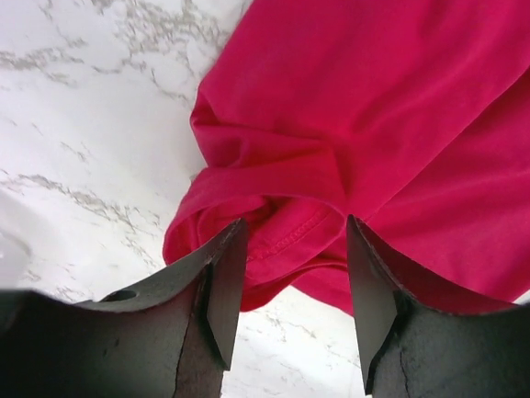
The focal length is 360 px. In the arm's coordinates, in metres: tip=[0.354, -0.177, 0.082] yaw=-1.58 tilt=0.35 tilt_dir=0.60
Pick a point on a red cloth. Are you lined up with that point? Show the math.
Red cloth: at (405, 94)
Going straight down, the gripper lands at: (306, 190)
Error right in the image: about 0.040 m
Error up in the image: about 0.038 m
Image right, in the arm's axes = (cos(yaw), sin(yaw)) = (cos(-1.58), sin(-1.58)) = (-0.009, -1.000)
Image up, in the arm's axes = (-sin(yaw), cos(yaw)) = (1.000, -0.009)
Move = error right * image right + error up * image up = 0.040 * (-0.009, -1.000) + 0.038 * (1.000, -0.009) = (0.038, -0.040) m
Goal = tip + move = (0.354, -0.177) + (0.038, -0.040) = (0.392, -0.217) m
Length of the move = sqrt(0.038^2 + (-0.040)^2) = 0.055 m
Lined up (within 0.02 m)? 0.055 >= 0.02, so no
